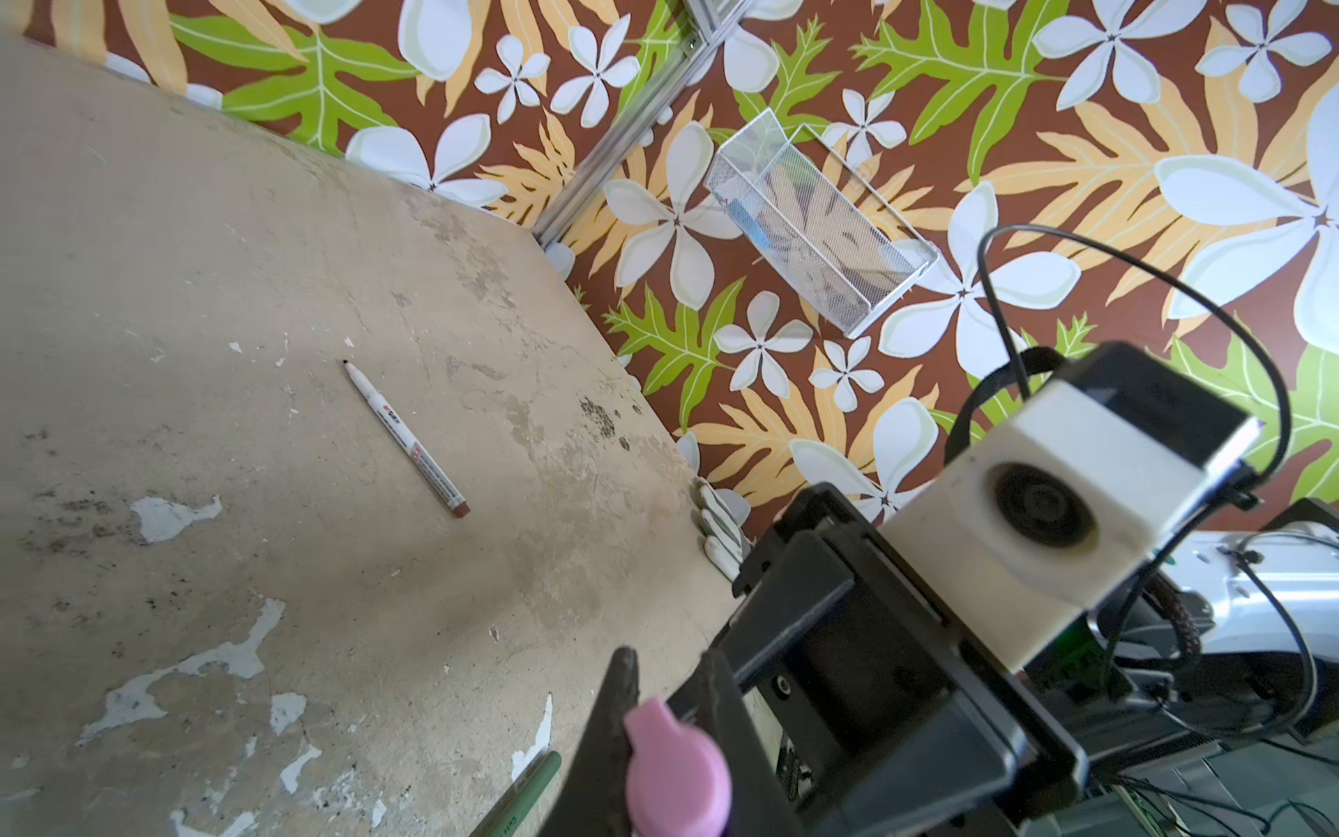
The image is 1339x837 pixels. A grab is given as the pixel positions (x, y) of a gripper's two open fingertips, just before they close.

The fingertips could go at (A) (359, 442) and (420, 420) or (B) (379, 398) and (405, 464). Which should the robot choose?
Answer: A

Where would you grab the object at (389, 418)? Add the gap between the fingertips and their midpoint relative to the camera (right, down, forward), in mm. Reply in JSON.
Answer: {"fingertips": [[377, 453], [429, 441]], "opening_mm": 42, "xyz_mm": [-183, 22, 328]}

